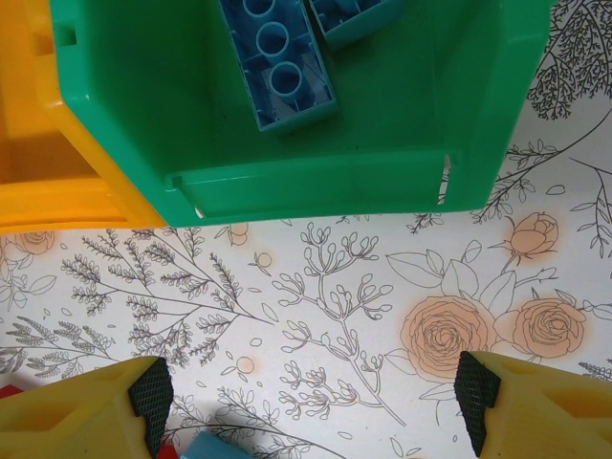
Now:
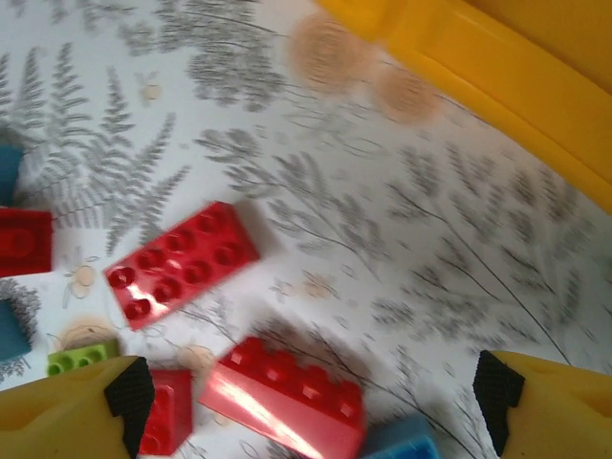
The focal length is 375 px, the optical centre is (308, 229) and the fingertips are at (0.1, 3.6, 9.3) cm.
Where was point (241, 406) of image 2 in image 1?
out of view
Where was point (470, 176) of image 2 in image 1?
[107, 248]
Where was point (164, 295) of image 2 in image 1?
out of view
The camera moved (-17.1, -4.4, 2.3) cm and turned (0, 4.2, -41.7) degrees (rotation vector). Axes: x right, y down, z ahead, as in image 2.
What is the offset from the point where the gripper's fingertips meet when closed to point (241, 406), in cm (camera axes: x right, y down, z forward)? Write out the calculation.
Same point in image 1: out of view, so can't triangulate
Estimated depth: about 14.6 cm
Right of the camera = (x - centre x) * depth / focal length = (241 - 308) * 14.6 / 375 = -2.6 cm
Down from the camera = (y - centre y) * depth / focal length = (406 - 229) * 14.6 / 375 = 6.9 cm
Offset = (right, down, depth) - fingertips = (-2.6, 6.9, 14.6) - (0.1, 3.6, 9.3) = (-2.7, 3.3, 5.3) cm
If I closed now, would that point be between the fingertips? no
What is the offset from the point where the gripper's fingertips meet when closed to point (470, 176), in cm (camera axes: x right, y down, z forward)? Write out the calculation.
Same point in image 1: (107, 248)
Lens distortion: small
Corrected for the turn = (107, 248) rotated by (0, -4.2, 41.7) degrees = (113, 95)
Shift in x = 113 - 470 = -357 px
Pixels from centre = 113 - 308 = -195 px
Depth = (focal length * move right - pixels from centre * move ahead) / shift = (375 * (-17.1) - (-195) * 2.3) / (-357) = (-6412.5 - (-448.5)) / (-357) = -5964 / (-357) = 16.7 cm
Right of the camera = (x - centre x) * depth / focal length = (470 - 308) * 16.7 / 375 = 7.2 cm
Down from the camera = (y - centre y) * depth / focal length = (176 - 229) * 16.7 / 375 = -2.4 cm
Offset = (right, down, depth) - fingertips = (7.2, -2.4, 16.7) - (0.1, 3.6, 9.3) = (7.1, -6.0, 7.4) cm
If I closed now, would that point be between the fingertips? no
